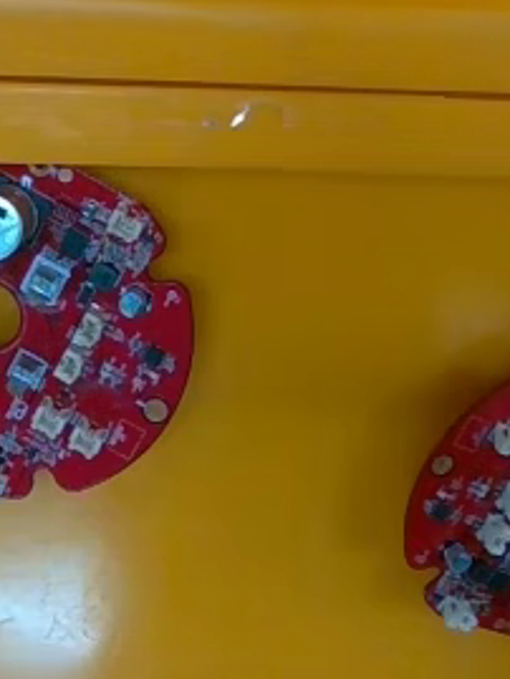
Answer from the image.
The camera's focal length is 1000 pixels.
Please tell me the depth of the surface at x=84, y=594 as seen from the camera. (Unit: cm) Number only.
29.7

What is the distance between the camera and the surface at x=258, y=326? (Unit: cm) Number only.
26.8

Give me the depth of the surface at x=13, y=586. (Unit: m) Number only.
0.294

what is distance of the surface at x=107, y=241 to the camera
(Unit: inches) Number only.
9.6

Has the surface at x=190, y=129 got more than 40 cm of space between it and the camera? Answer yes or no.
No

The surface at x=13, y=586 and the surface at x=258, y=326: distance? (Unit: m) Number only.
0.108

